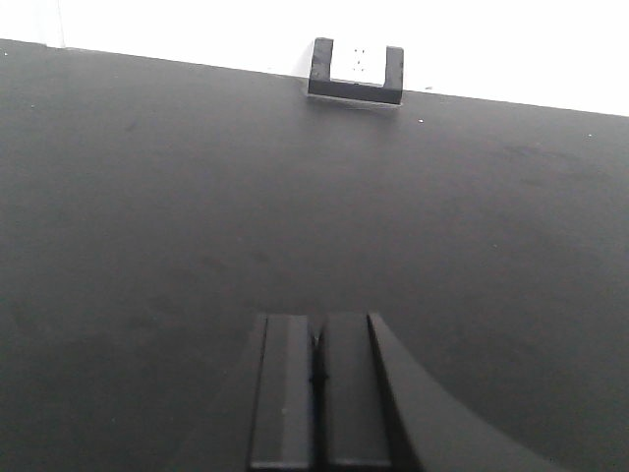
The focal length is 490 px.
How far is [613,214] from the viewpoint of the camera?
1.708 ft

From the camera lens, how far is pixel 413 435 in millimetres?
71

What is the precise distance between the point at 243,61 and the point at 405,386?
81.0 centimetres

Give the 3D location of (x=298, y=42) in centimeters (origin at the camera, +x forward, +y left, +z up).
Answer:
(80.5, 3.0, 29.2)

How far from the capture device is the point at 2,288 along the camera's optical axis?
0.33 metres

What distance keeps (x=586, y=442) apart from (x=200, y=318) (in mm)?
240

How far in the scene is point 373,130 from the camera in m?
0.66

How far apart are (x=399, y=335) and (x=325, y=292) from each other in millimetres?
63

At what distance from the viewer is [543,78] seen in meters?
0.82

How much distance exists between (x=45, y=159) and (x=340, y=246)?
1.006 feet

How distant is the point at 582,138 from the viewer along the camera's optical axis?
0.71m

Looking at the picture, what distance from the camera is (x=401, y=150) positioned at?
1.994 feet

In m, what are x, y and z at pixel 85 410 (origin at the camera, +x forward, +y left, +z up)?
(0.258, 0.121, -0.100)

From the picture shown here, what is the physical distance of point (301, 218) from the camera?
1.459 feet

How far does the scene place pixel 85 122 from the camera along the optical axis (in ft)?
1.88

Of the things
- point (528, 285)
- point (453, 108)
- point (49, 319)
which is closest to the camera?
point (49, 319)

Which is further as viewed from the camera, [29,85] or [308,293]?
[29,85]

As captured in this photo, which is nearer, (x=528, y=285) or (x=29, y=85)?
(x=528, y=285)

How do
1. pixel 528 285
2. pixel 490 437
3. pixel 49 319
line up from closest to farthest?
pixel 490 437, pixel 49 319, pixel 528 285

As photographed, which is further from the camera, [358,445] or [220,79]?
[220,79]

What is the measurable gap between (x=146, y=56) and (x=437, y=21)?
0.48m

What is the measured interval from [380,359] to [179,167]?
445 mm

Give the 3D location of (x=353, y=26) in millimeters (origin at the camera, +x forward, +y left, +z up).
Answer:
(787, -59, 312)
